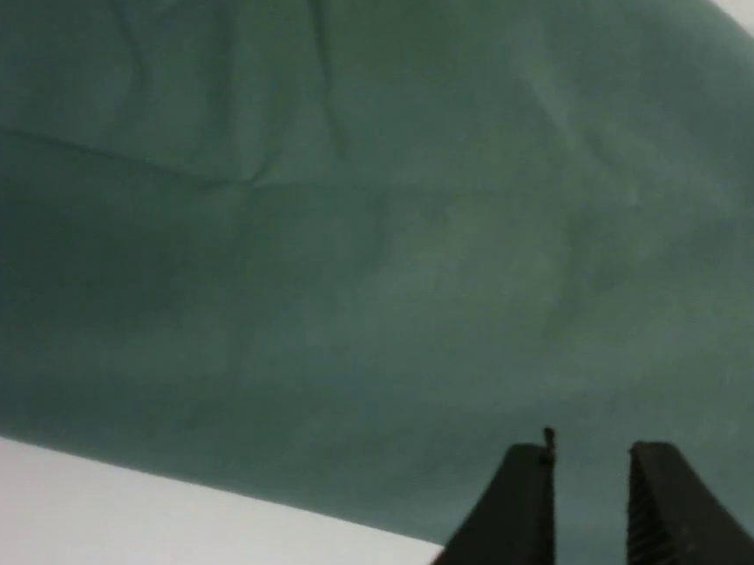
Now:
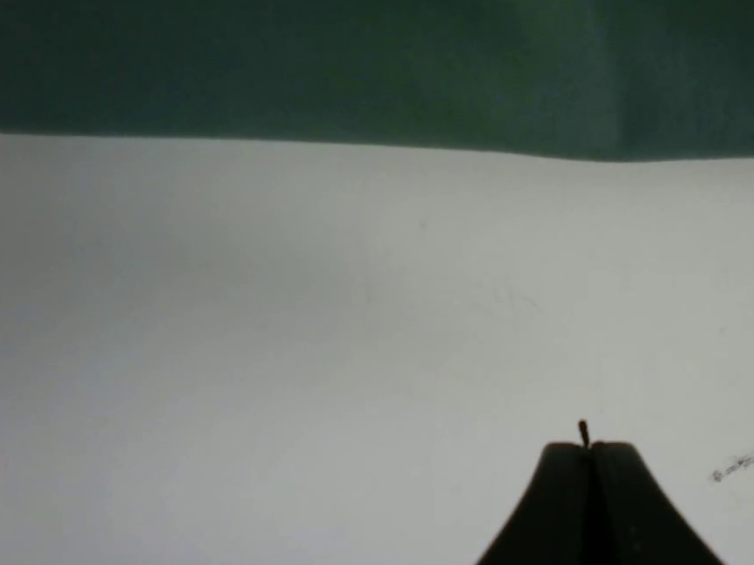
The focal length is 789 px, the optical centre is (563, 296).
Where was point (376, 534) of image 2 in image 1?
out of view
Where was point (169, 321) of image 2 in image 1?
out of view
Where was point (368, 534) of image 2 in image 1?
out of view
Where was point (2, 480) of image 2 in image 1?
out of view
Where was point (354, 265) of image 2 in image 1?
out of view
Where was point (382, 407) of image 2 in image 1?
out of view
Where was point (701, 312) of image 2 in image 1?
out of view
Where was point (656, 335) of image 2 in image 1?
out of view
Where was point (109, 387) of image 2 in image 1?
out of view
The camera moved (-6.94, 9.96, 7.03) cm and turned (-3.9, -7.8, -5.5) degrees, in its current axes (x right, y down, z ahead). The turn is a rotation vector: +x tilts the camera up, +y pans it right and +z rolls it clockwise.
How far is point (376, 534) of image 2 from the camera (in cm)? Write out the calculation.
Match in image 1: out of view, so can't triangulate
Estimated depth ≈ 23.7 cm
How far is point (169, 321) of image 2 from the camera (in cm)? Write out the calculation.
Match in image 1: out of view, so can't triangulate
Estimated depth ≈ 24.5 cm
